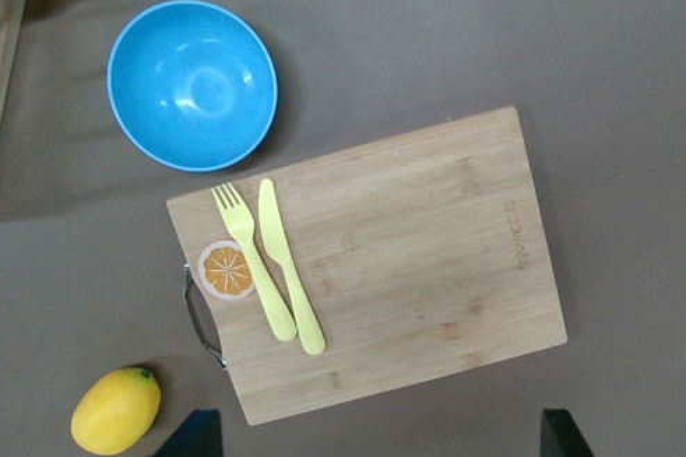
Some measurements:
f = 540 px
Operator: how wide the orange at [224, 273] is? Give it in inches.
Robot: ~1.7 inches.
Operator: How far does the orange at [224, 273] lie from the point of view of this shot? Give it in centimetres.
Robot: ~50.0 centimetres.
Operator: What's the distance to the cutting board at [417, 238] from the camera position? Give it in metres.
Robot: ~0.504 metres.
